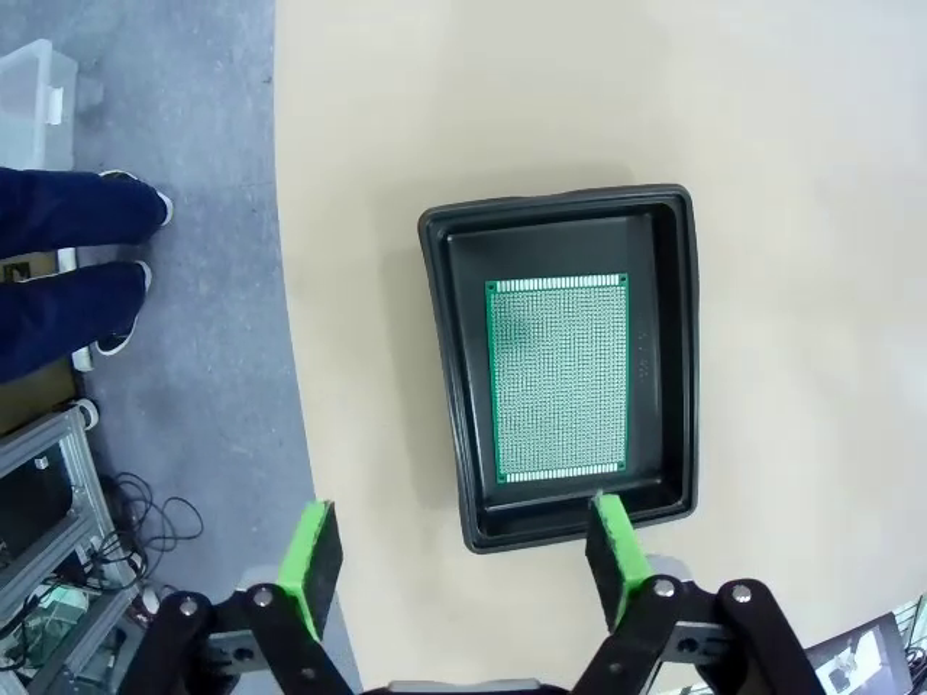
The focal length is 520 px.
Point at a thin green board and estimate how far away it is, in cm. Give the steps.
Location: (558, 332)
Edge pixels: (491, 382), (627, 375)
Apparent span = sqrt((627 - 491)**2 + (382 - 375)**2) = 136 px
Actual span ~ 7.9 cm
Depth = focal length * actual span / apparent span = 520 * 7.9 / 136 = 30.2 cm
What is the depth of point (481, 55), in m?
0.25
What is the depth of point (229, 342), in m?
1.15
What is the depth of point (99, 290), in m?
0.84
